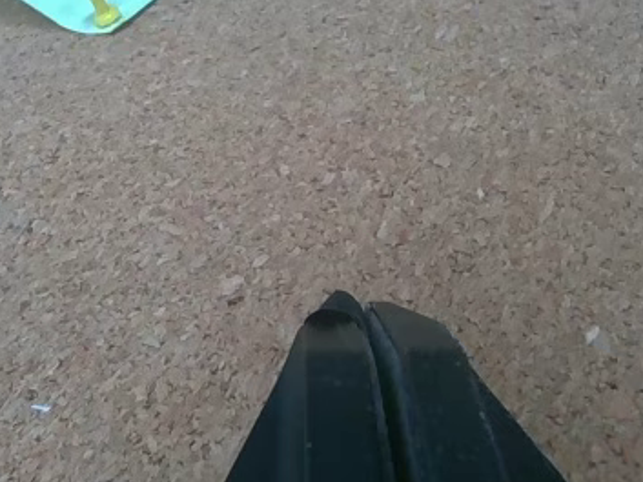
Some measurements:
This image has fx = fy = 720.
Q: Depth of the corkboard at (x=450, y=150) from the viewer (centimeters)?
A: 14.0cm
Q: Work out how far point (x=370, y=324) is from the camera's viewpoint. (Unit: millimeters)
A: 93mm
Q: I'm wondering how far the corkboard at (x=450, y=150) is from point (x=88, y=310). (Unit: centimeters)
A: 7.4cm
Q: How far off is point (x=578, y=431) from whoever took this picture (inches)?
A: 3.8in
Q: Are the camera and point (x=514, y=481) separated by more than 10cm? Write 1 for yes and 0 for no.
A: 0
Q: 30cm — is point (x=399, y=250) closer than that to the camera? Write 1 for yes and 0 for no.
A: 1
